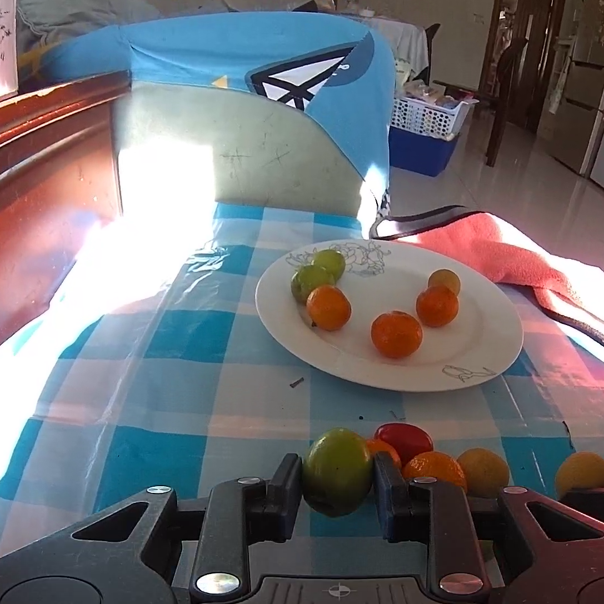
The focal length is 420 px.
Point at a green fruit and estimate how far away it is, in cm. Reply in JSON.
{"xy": [338, 470], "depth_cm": 13.6}
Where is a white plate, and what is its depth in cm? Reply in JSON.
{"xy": [484, 362], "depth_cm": 26.7}
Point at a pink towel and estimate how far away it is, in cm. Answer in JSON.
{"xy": [534, 268], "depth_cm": 34.6}
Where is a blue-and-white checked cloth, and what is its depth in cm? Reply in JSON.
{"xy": [162, 368], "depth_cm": 25.1}
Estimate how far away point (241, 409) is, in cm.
23.5
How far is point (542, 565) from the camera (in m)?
0.06
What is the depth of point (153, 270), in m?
0.34
